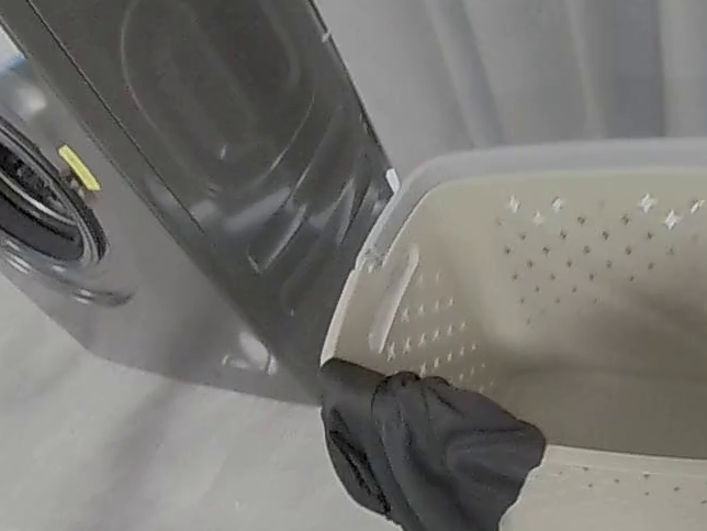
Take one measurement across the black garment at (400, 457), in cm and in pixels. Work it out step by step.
True size ≈ 14.9 cm
Edge pixels: (323, 425), (511, 504)
Apparent size = √((511 − 323)² + (504 − 425)²) = 204 px
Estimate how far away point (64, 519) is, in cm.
89.9
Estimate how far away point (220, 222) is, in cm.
62.5
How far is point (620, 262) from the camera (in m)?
0.520
